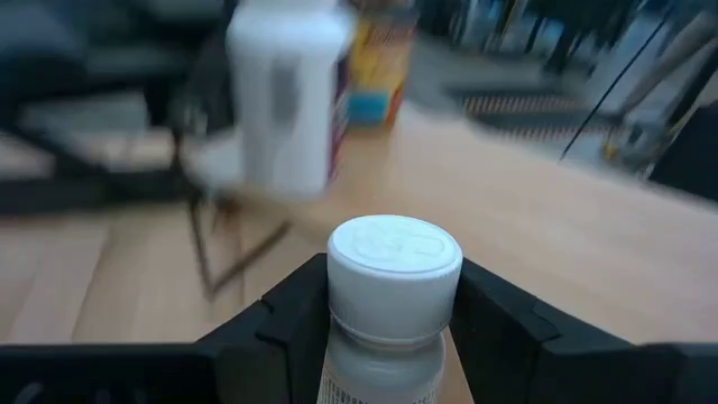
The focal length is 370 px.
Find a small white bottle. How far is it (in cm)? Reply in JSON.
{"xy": [395, 257], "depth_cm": 8.5}
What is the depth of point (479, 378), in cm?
8.2
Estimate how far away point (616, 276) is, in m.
0.20
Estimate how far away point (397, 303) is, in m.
0.08
